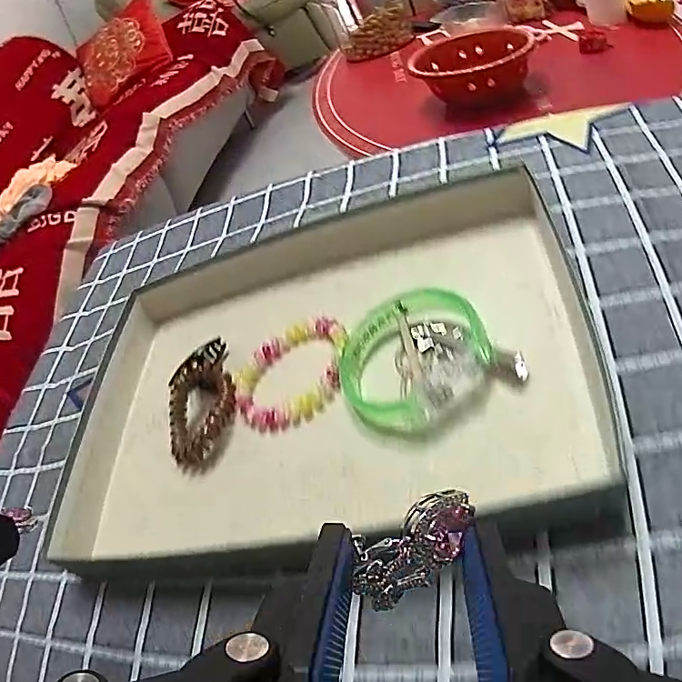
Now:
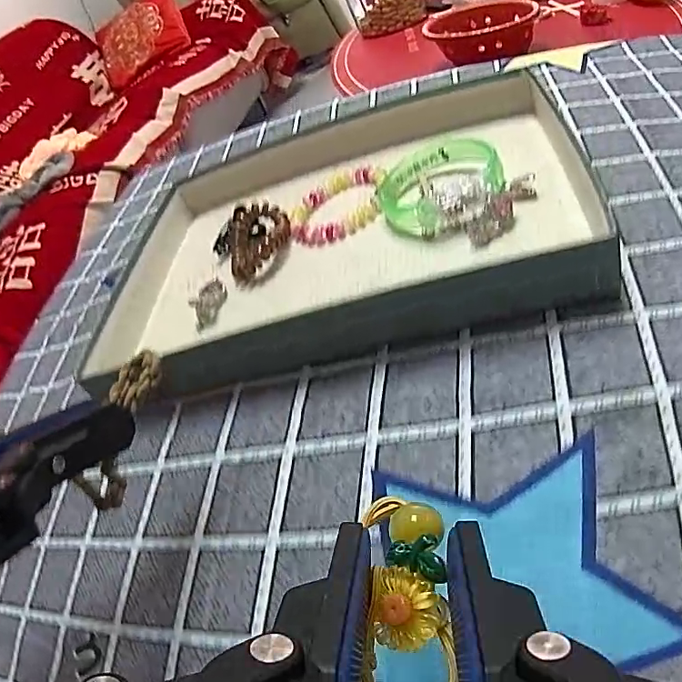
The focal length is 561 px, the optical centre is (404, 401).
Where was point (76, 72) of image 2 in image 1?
[57, 92]
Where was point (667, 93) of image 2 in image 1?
out of view
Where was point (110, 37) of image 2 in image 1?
[91, 54]
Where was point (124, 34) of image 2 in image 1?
[104, 51]
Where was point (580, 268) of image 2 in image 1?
[579, 505]
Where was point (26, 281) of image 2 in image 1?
[5, 332]
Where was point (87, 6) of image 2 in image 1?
[69, 20]
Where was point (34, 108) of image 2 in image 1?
[14, 132]
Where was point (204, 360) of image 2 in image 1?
[168, 563]
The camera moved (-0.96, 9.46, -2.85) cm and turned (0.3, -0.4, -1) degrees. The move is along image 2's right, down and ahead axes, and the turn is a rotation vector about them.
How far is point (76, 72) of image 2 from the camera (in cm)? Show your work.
Match in image 1: (57, 92)
Lens distortion: too large to triangulate
Depth ≈ 161.8 cm
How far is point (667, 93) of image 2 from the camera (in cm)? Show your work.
Match in image 1: out of view, so can't triangulate
Depth ≈ 32.9 cm
